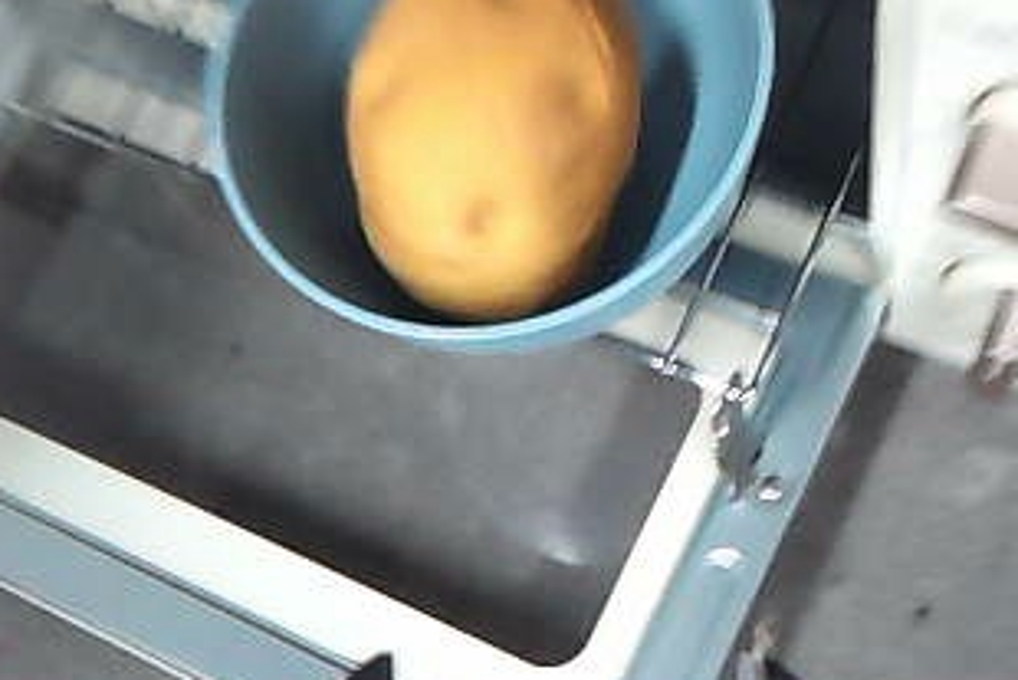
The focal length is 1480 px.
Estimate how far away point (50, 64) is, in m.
0.489
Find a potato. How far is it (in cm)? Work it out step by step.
Pixel: (497, 64)
Endpoints: (346, 111), (638, 111)
Apparent span = 638 - 346 = 292 px
Real span: about 6.2 cm
Distance from the camera = focal length * real span / apparent span = 1480 * 6.2 / 292 = 31.4 cm
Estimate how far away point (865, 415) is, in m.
0.411
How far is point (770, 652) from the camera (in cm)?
39.7
